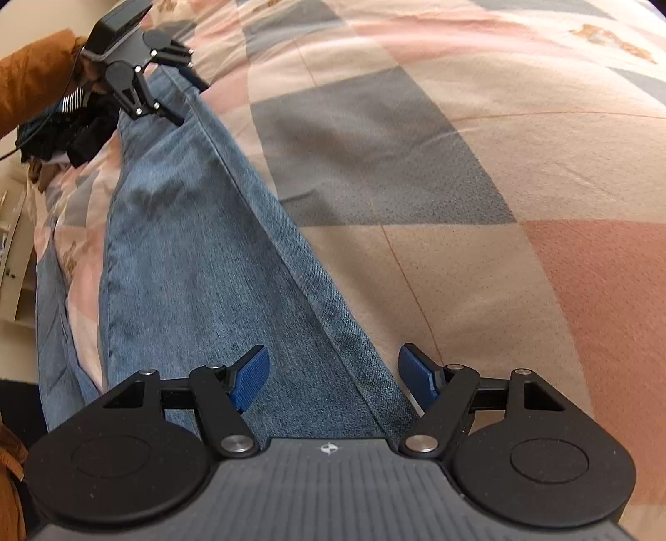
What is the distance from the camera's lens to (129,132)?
15.77 inches

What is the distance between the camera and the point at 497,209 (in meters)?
0.117

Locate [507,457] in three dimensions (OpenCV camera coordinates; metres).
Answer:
(0.036, 0.035, 0.047)

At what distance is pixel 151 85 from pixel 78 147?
22.1 cm

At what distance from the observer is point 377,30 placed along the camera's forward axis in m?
0.203

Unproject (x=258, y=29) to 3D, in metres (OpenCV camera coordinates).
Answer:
(-0.096, -0.342, 0.314)

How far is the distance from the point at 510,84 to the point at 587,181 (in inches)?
2.88

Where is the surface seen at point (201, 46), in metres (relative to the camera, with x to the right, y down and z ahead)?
(-0.218, -0.400, 0.386)

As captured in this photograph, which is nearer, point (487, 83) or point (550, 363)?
point (550, 363)

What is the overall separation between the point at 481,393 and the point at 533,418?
0.078 feet

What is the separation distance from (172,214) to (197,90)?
0.196 metres

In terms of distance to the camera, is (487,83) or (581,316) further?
(487,83)

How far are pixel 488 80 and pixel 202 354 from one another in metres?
0.244

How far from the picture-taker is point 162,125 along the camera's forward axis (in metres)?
0.334

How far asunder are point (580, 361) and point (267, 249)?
180 millimetres

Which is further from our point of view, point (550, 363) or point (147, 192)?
point (147, 192)

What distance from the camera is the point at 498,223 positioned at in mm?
116

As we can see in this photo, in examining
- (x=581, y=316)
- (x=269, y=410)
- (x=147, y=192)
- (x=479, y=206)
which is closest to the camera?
(x=581, y=316)

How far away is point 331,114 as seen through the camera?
0.193 m

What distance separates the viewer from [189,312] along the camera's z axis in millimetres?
208

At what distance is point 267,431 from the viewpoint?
0.158m

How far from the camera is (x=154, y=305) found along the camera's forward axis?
22.7cm

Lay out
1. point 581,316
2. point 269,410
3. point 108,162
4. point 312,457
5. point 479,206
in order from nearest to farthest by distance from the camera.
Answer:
point 312,457, point 581,316, point 479,206, point 269,410, point 108,162
